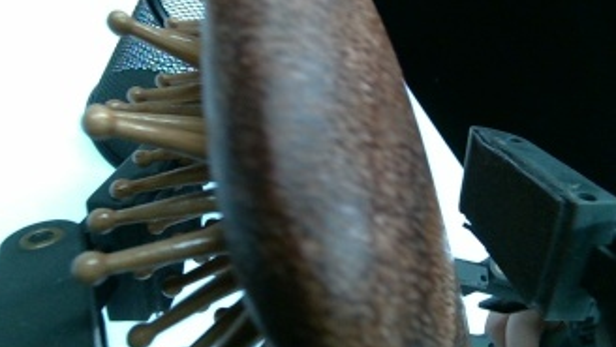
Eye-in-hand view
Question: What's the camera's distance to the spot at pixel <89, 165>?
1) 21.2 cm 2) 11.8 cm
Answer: 1

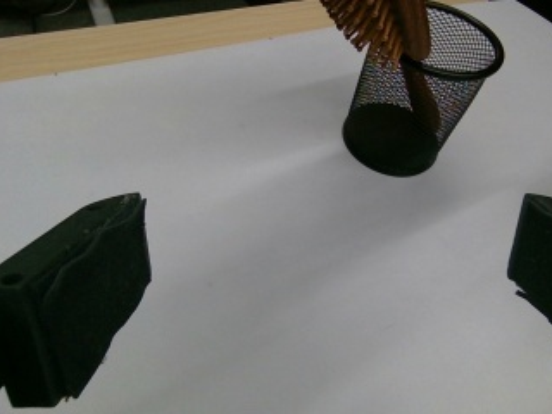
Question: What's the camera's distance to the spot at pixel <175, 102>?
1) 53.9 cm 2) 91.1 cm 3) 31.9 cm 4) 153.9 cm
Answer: 3

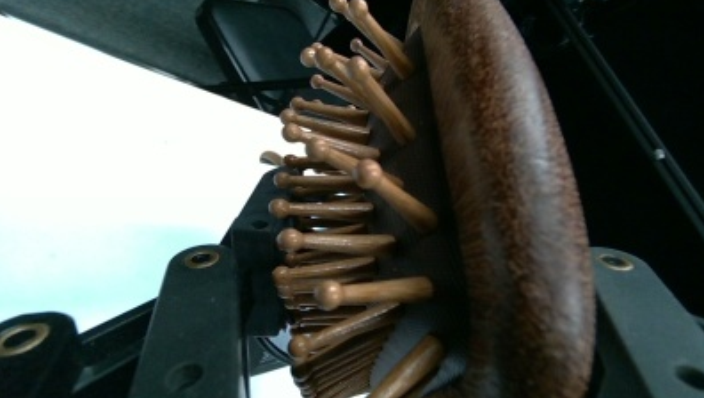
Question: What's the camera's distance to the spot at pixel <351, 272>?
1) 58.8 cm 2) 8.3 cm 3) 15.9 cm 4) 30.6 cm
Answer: 2

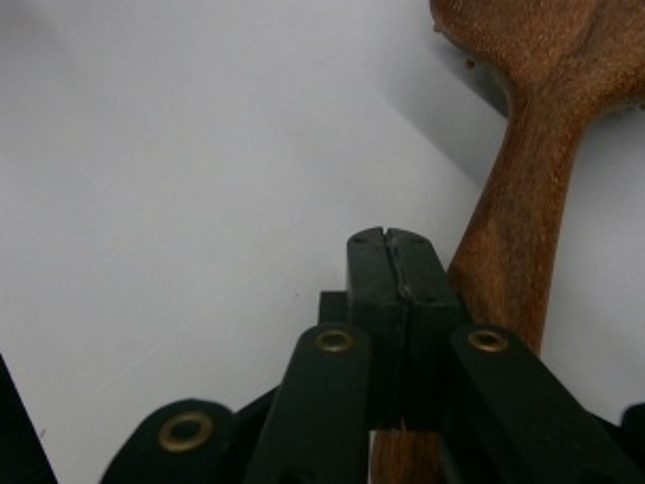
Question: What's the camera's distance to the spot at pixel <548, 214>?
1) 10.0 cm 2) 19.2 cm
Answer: 1

